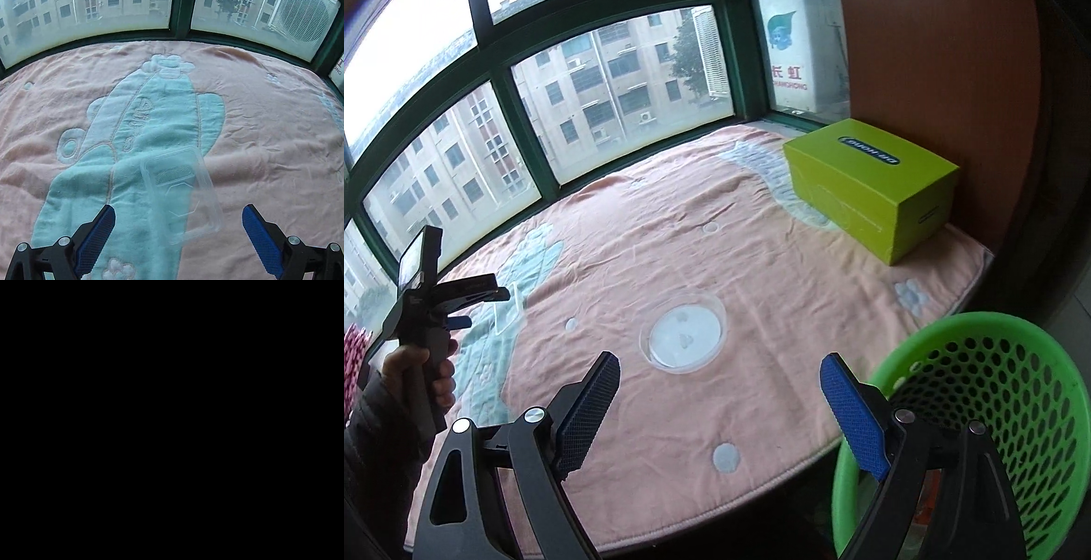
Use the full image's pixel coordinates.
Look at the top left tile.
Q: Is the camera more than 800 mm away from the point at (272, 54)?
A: Nope
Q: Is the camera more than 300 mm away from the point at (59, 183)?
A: Nope
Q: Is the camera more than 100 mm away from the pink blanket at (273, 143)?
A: Yep
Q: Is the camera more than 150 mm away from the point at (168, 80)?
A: Yep
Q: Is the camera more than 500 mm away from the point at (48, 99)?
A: Nope
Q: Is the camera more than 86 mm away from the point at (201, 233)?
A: Yep
